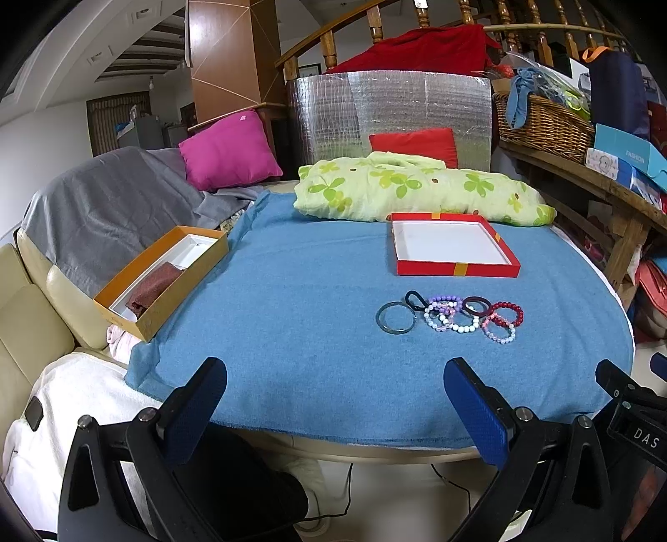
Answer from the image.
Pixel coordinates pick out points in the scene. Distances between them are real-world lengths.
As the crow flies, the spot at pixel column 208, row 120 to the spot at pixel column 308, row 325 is 118.3 centimeters.
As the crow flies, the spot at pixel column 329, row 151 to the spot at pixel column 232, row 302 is 104.4 centimeters.
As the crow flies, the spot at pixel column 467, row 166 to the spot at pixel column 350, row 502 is 143.6 centimeters.
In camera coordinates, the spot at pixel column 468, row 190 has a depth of 61.1 centimeters.
